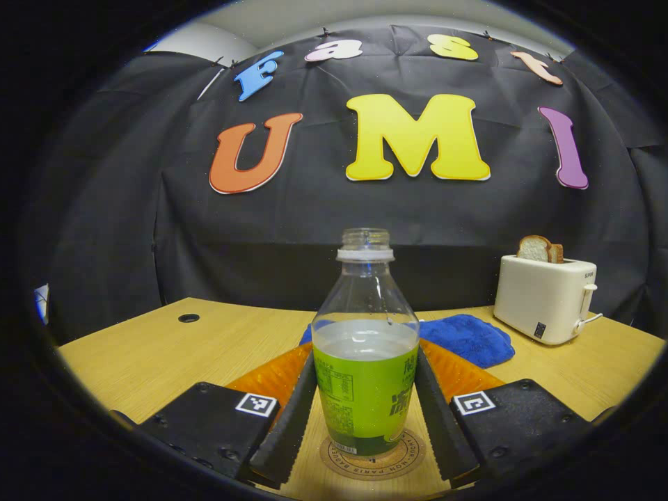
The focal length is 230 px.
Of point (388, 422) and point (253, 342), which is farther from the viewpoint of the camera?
point (253, 342)

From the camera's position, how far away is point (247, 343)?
1.038 ft

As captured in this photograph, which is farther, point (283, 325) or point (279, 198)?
point (279, 198)

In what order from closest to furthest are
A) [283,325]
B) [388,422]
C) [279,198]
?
[388,422] < [283,325] < [279,198]

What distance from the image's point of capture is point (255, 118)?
528mm

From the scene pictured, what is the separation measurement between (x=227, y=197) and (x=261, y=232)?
0.164 m

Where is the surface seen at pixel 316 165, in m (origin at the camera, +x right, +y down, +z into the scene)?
(-0.045, -0.216, 0.470)

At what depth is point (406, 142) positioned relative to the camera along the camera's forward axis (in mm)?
418

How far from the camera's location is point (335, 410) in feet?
0.303

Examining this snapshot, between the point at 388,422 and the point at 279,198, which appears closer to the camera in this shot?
the point at 388,422

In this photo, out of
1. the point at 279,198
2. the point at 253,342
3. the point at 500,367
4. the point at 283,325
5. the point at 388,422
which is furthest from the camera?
the point at 279,198

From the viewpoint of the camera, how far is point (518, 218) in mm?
366

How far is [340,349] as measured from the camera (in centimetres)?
9.2

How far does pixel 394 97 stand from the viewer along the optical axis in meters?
0.420

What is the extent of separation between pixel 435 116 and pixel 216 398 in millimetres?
618

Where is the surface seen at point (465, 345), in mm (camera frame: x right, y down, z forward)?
(180, 152, 244)

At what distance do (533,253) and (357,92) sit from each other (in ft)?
1.942

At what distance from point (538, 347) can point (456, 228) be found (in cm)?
31.0

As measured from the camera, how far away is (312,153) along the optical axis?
1.554 feet

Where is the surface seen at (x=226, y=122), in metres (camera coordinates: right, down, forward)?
(-0.369, -0.471, 0.551)

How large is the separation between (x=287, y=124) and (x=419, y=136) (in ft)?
1.122

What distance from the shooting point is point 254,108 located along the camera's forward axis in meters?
0.534

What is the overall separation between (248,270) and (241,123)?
1.643 feet
